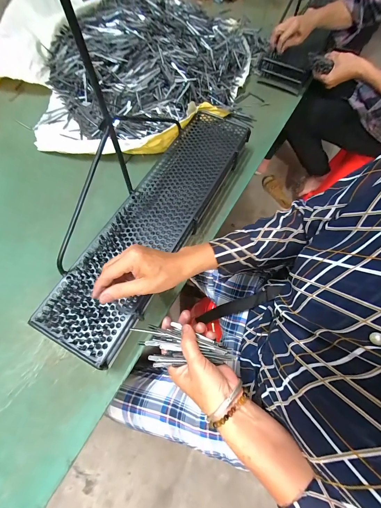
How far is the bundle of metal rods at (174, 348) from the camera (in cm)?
31.1
